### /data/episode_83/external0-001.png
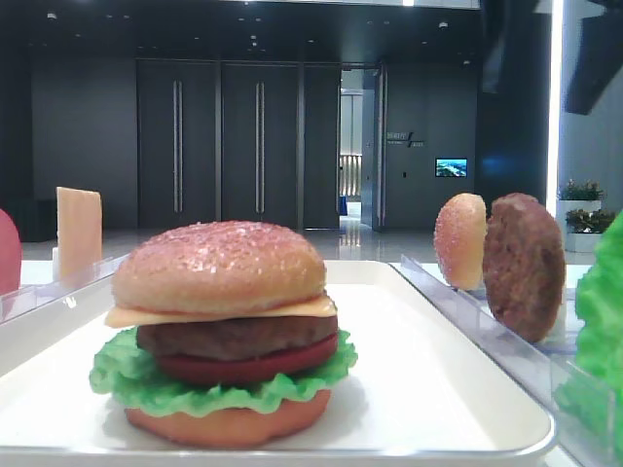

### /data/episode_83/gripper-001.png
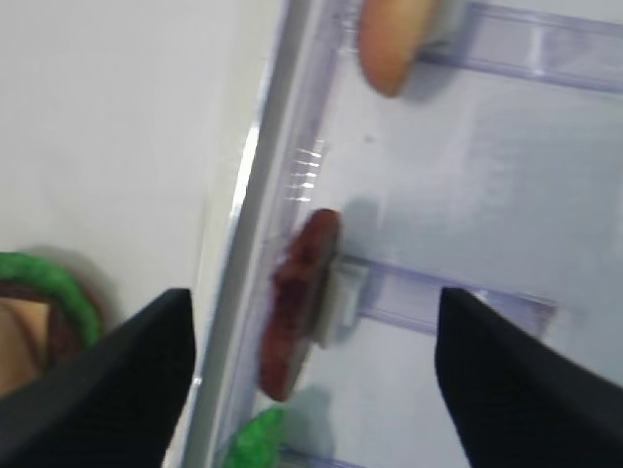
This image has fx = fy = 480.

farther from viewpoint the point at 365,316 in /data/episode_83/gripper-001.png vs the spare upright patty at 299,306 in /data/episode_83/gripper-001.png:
point at 365,316 in /data/episode_83/gripper-001.png
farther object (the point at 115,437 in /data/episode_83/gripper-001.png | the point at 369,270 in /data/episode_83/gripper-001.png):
point at 369,270 in /data/episode_83/gripper-001.png
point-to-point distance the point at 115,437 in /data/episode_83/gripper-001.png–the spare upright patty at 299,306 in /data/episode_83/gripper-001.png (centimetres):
12
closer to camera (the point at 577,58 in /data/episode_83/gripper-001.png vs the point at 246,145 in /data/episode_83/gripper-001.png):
point at 577,58 in /data/episode_83/gripper-001.png
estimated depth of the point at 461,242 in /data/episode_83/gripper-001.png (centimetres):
27
